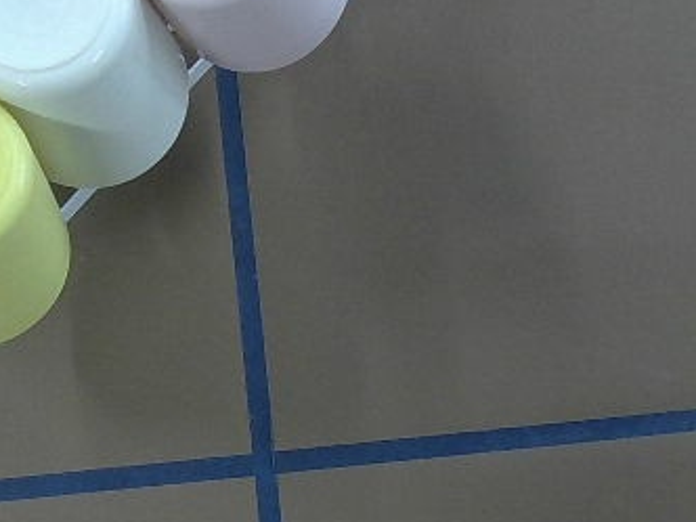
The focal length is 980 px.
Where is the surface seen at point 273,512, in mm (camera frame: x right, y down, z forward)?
(-32, 110, 419)

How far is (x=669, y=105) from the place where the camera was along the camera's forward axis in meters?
0.46

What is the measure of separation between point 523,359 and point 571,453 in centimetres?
4.6

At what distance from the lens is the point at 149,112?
1.097ft

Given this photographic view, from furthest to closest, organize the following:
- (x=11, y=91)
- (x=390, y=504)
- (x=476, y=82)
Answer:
1. (x=476, y=82)
2. (x=390, y=504)
3. (x=11, y=91)

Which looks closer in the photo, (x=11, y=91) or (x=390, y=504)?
(x=11, y=91)

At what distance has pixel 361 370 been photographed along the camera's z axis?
0.43 meters

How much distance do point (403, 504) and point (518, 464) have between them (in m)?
0.05

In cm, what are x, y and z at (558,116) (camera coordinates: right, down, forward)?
(9.5, -6.5, 45.4)

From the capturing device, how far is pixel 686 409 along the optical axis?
43.4cm

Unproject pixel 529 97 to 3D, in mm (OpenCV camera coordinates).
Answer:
(82, -74, 455)

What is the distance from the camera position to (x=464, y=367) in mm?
433

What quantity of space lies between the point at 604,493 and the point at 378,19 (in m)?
0.24

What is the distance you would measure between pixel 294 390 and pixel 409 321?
6.0cm

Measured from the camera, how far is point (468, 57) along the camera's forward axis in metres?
0.46

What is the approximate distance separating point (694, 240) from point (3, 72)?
305 mm

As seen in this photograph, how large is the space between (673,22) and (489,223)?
126 mm

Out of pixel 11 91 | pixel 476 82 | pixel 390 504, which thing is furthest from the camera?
pixel 476 82

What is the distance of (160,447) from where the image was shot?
1.383ft

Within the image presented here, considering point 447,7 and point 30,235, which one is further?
point 447,7

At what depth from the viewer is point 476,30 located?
45.9 cm

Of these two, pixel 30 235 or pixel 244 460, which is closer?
pixel 30 235

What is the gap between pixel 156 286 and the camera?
17.06 inches
